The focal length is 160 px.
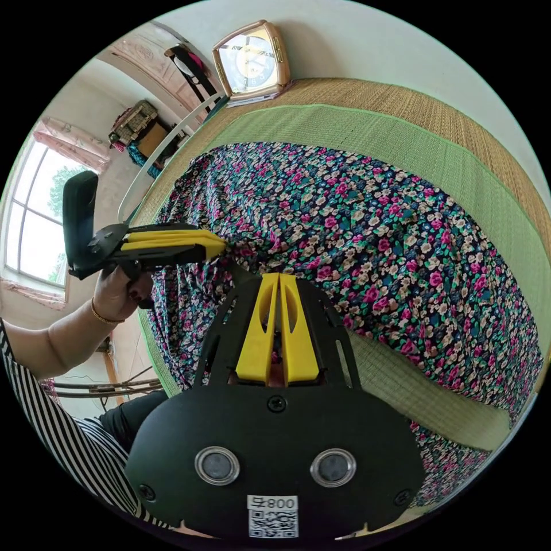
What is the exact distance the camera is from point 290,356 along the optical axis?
0.217 feet

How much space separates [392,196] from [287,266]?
13.3 centimetres

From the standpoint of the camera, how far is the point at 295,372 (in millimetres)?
60

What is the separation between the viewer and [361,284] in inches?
5.06

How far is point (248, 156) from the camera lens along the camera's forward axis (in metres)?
0.236

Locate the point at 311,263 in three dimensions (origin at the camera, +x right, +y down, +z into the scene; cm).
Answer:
(3.4, -1.6, 15.1)

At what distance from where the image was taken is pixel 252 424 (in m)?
0.038

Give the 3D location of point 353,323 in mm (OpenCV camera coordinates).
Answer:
(65, 37, 126)

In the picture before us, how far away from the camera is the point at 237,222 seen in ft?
0.665

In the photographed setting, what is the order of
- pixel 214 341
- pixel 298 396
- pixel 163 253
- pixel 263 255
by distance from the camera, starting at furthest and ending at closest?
pixel 263 255 > pixel 163 253 > pixel 214 341 > pixel 298 396

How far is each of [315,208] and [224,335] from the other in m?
0.155

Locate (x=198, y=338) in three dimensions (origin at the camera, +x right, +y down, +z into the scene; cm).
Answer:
(-10.5, 7.8, 19.3)

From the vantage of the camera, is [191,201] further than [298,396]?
Yes

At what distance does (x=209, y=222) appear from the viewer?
23.3 cm

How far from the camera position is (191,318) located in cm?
20.6

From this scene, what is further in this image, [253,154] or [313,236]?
[253,154]

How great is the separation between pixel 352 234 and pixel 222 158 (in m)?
0.306

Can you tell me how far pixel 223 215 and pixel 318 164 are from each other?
0.149m

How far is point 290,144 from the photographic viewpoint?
19.8 centimetres

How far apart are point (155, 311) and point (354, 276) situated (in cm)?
31.8

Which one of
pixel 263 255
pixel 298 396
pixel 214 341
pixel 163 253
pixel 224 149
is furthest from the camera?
pixel 224 149

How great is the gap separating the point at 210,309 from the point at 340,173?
0.231m

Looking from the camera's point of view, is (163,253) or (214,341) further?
(163,253)
